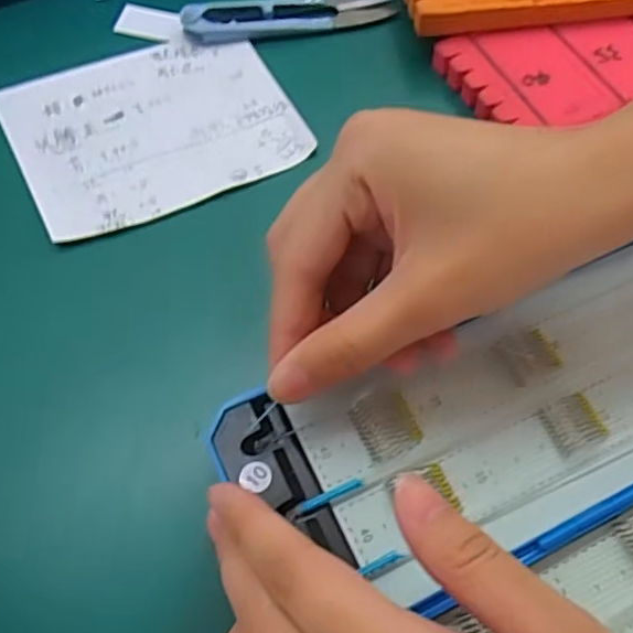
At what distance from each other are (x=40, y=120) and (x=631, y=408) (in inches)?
10.70

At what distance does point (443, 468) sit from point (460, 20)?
21.1 centimetres

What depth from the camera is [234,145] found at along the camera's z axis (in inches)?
11.56

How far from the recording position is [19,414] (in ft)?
0.788

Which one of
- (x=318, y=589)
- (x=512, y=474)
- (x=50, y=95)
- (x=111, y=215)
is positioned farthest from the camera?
(x=50, y=95)

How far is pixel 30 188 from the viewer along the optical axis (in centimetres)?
28.1

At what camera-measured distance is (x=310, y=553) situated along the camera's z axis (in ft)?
0.522

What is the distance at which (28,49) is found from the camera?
0.333 metres

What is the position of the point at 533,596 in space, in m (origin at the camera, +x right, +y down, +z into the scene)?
(0.052, 0.067, 0.143)

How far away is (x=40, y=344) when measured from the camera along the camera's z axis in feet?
0.833

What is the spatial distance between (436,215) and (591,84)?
162 mm

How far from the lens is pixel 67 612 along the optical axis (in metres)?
0.210

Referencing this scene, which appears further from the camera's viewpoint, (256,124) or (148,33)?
(148,33)

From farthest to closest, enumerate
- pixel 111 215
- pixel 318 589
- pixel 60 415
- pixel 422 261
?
pixel 111 215, pixel 60 415, pixel 422 261, pixel 318 589

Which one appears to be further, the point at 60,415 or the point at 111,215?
the point at 111,215

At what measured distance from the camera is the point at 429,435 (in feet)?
0.711

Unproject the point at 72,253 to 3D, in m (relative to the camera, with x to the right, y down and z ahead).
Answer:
(-0.093, -0.023, 0.267)

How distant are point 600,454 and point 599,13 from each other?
0.221 m

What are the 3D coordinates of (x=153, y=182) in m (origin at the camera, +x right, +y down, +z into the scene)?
(-0.065, -0.054, 0.281)

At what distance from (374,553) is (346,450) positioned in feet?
0.116

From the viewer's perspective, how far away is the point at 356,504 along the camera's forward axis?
205mm

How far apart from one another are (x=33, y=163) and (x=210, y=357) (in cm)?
11.3

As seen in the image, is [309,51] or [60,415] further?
[309,51]
